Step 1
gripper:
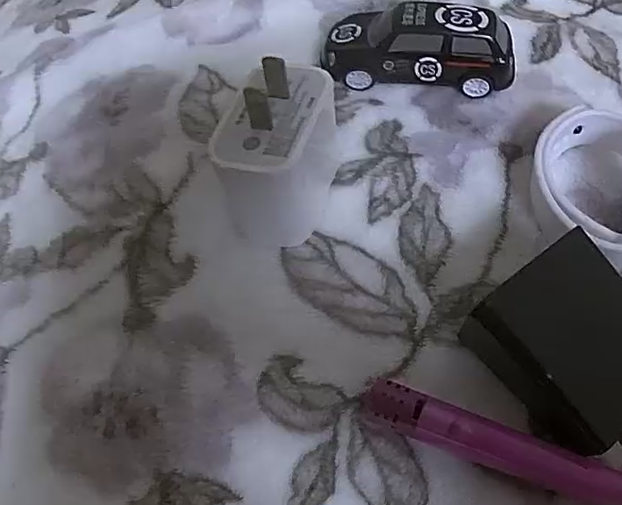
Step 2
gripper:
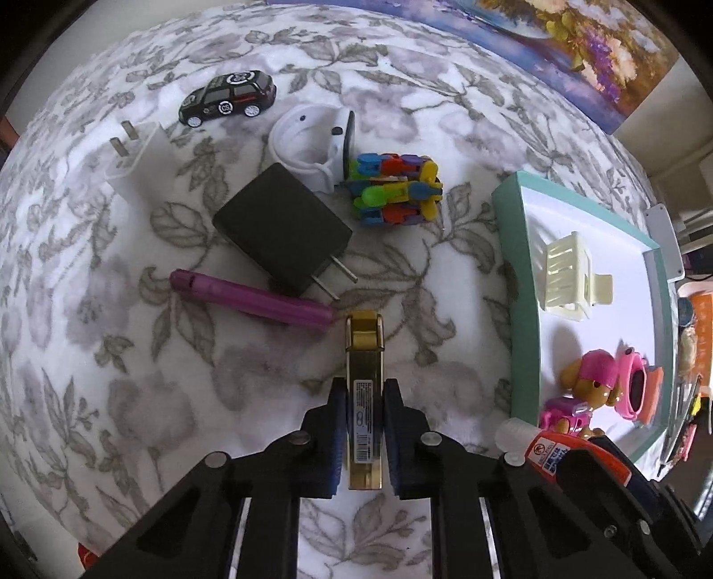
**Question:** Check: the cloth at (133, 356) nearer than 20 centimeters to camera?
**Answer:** yes

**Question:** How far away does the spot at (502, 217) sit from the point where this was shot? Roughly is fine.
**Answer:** Close to 15 centimeters.

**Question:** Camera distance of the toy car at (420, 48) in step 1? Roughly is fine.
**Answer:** 19 centimeters.

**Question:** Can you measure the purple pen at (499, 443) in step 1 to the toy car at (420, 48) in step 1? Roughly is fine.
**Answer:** Estimated: 14 centimeters.

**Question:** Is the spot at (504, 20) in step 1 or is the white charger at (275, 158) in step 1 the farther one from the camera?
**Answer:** The spot at (504, 20) in step 1 sits farther back.

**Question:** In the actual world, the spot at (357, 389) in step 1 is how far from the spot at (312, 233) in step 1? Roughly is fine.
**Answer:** Best guess: 5 centimeters.

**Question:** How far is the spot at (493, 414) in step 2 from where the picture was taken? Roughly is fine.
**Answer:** That's 14 centimeters.

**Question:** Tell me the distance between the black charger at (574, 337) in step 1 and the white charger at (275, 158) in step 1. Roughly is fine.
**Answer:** Roughly 9 centimeters.

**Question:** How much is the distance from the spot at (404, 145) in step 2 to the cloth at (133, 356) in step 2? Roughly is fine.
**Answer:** It comes to 21 centimeters.

